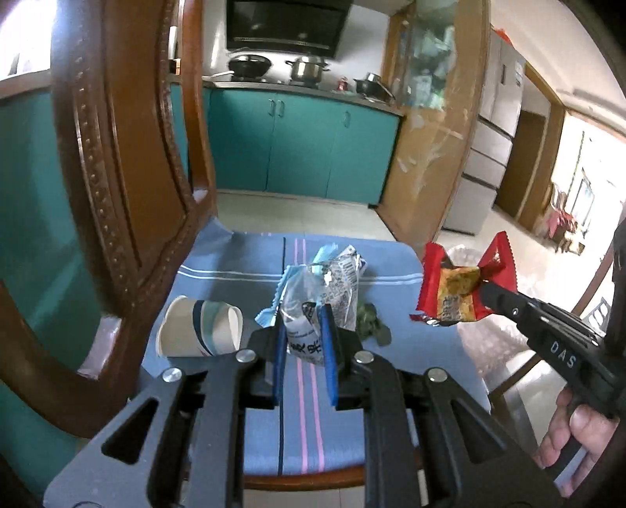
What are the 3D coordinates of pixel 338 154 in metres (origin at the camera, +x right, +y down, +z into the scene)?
(0.234, -0.660, 1.525)

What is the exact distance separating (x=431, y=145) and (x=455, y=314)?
4.176 feet

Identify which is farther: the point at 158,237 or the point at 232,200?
the point at 232,200

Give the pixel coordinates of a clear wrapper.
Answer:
(313, 297)

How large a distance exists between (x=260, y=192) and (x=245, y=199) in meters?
0.122

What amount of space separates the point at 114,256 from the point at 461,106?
4.326ft

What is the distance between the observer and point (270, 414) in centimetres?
19.3

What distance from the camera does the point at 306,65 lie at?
1309 mm

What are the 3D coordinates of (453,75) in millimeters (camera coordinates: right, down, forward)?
(777, -917, 808)

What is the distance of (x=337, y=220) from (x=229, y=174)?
31.41 inches

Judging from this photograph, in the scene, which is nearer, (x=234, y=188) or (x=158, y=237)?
(x=158, y=237)

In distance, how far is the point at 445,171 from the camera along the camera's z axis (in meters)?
0.990

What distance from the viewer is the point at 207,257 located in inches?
14.93

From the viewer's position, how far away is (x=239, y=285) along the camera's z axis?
340mm

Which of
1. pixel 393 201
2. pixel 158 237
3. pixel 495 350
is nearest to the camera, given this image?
pixel 158 237

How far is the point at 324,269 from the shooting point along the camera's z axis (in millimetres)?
142

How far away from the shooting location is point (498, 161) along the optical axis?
1.390m

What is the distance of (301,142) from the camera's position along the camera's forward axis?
4.780 ft
